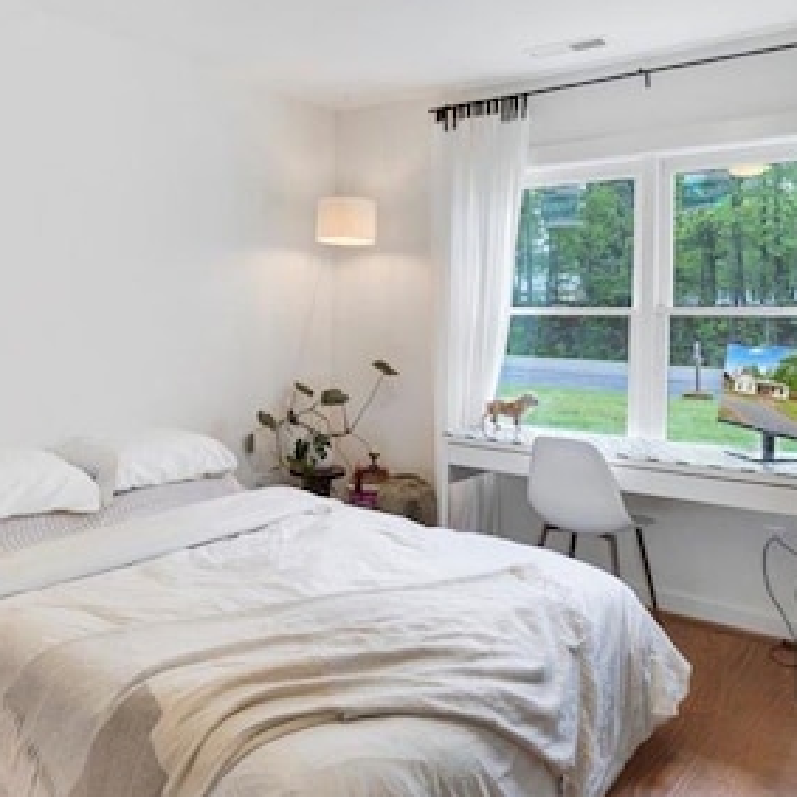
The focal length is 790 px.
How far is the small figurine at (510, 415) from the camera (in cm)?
392.4
